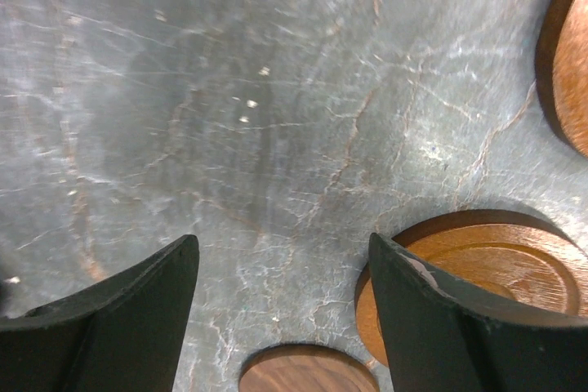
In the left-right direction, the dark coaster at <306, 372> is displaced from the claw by 1.4 cm to the right.
